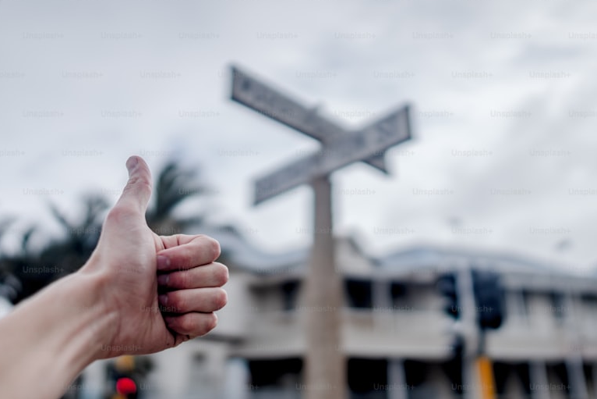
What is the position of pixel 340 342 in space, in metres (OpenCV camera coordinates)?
(0.31, 1.06, 3.69)

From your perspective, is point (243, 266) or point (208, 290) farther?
point (243, 266)

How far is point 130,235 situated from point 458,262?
2378cm

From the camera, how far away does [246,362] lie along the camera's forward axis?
857 inches

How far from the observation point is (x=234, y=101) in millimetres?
3760

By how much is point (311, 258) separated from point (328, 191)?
1.92ft

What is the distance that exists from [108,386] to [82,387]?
2.77 metres

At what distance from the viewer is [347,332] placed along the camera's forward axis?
1925 cm

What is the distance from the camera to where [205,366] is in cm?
2025

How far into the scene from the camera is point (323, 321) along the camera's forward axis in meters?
3.68

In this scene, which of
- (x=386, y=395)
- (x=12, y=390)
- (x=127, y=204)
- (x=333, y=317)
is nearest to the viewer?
(x=12, y=390)

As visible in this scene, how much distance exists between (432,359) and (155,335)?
72.0 feet

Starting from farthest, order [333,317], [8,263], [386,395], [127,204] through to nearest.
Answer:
[386,395] → [8,263] → [333,317] → [127,204]

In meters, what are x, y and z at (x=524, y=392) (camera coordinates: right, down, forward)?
(10.04, 8.56, 21.71)

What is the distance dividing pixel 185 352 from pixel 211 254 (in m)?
19.7

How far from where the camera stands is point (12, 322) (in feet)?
3.32

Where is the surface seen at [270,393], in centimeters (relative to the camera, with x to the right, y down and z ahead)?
(-106, 730, 1869)

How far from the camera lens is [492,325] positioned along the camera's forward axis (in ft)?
18.9

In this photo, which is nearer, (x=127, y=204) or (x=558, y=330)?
(x=127, y=204)

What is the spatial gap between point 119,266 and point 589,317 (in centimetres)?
2813

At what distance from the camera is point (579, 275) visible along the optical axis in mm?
24097

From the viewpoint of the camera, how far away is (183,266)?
1366mm
